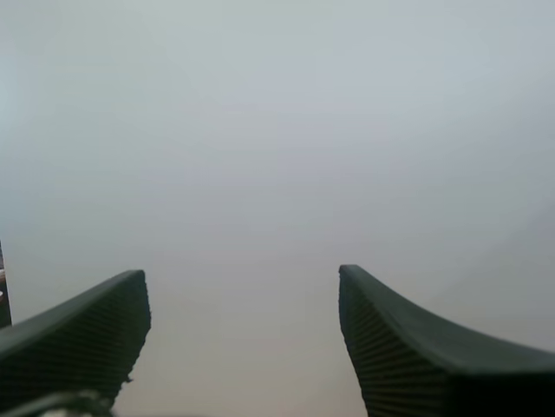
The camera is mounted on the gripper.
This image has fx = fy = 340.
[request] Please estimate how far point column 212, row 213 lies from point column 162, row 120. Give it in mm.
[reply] Roughly 169 mm.
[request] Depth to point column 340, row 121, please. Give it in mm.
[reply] Roughly 521 mm.
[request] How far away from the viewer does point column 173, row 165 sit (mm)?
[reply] Roughly 531 mm.
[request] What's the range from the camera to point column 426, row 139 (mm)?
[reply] Roughly 510 mm.
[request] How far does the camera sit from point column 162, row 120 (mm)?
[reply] Roughly 535 mm.
